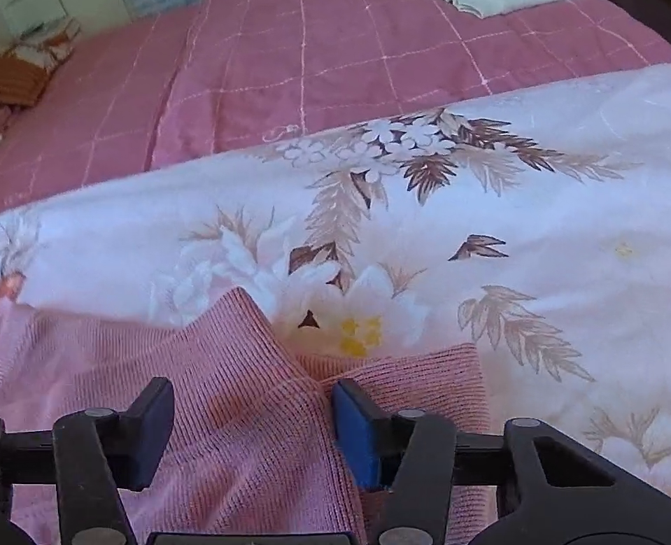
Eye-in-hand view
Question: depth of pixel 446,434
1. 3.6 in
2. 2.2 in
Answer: 1

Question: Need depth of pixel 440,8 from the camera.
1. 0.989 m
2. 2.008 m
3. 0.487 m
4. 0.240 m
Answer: 1

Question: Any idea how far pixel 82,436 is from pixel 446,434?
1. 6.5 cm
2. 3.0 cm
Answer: 1

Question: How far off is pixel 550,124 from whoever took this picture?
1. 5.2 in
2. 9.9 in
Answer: 2

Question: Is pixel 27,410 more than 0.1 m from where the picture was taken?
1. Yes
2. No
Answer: 1

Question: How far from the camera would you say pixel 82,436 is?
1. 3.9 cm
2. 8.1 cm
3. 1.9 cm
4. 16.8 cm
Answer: 2

